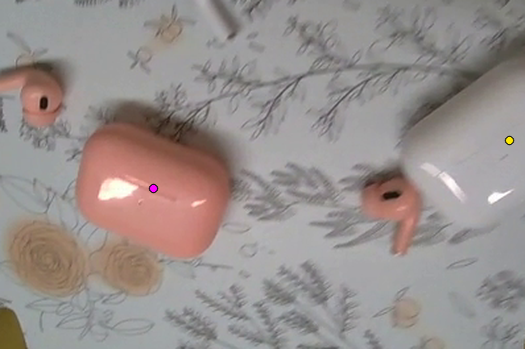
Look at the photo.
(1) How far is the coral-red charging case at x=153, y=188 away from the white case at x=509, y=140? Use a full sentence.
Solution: Going straight from the coral-red charging case at x=153, y=188 to the white case at x=509, y=140 covers 12.4 cm.
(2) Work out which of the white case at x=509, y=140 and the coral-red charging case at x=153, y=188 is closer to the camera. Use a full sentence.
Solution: Between the white case at x=509, y=140 and the coral-red charging case at x=153, y=188, the one more in the foreground is the white case.
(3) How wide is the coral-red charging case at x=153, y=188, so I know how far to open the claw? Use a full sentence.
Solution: The coral-red charging case at x=153, y=188 has a width of 5.8 cm.
